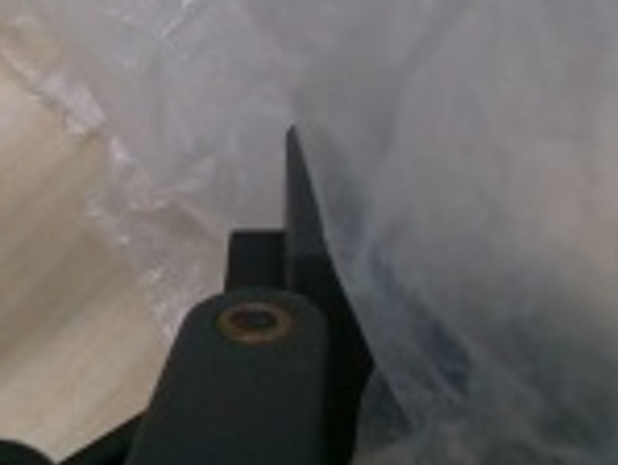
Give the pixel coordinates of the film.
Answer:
[578, 105]

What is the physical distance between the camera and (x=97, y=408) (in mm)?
129

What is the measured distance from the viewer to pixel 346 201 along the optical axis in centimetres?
9.4

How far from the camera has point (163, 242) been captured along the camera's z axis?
0.124 meters

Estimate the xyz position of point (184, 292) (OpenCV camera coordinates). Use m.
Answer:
(-0.017, 0.008, 0.126)

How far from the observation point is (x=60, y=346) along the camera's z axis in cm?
13.0

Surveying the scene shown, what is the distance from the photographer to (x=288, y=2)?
11.6 cm

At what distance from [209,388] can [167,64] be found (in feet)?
0.193

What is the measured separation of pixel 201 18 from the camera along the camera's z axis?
0.116m

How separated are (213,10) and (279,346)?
60 millimetres

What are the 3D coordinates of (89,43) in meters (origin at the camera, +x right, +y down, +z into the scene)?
(-0.030, -0.026, 0.121)

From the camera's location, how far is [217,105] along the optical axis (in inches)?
4.36

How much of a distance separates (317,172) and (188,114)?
25mm

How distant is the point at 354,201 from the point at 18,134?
6.4cm

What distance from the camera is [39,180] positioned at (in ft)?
0.440
